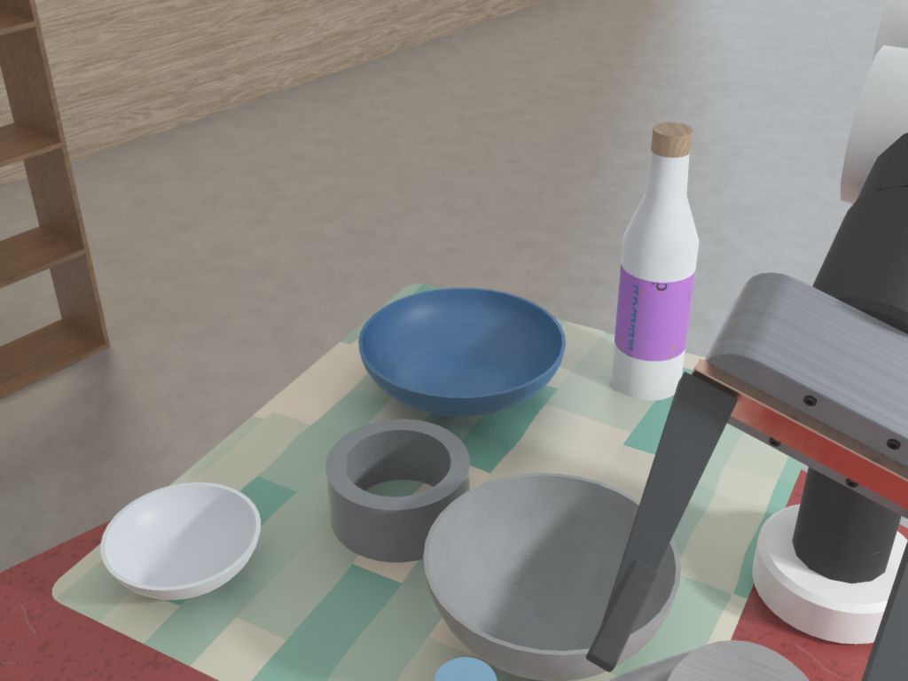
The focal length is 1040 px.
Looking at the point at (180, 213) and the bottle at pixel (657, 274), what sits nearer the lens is the bottle at pixel (657, 274).
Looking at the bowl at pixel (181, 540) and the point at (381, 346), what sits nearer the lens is the bowl at pixel (181, 540).
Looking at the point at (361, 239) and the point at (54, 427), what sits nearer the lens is the point at (54, 427).
